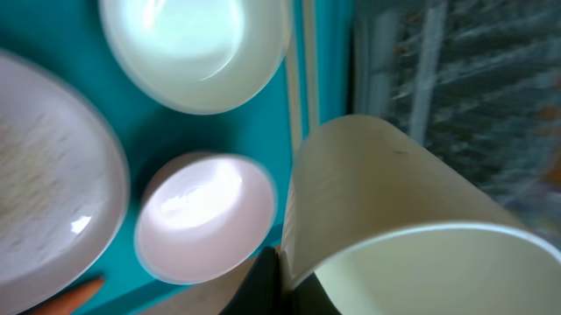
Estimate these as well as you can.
distance to the point at (314, 81) minus distance to the point at (82, 26)	4.6 inches
distance from camera to the point at (380, 88)	10.9 inches
shallower of the point at (90, 286) and the point at (45, 205)	the point at (45, 205)
the point at (245, 15) depth (from camera)	8.7 inches
d(the point at (245, 15), the point at (90, 286))	10.1 inches
distance camera to the point at (88, 230)	8.7 inches
the point at (88, 230)–the point at (82, 26) distance	5.8 inches
the point at (314, 81) distance from the point at (380, 88)	2.6 inches
